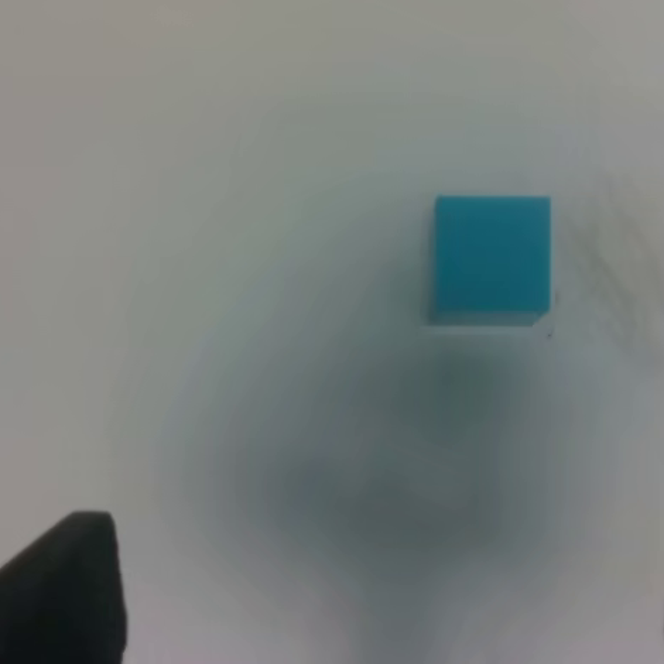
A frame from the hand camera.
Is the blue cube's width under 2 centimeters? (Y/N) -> N
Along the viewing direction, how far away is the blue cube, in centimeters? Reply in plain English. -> The camera sees the blue cube at a depth of 29.5 centimeters.
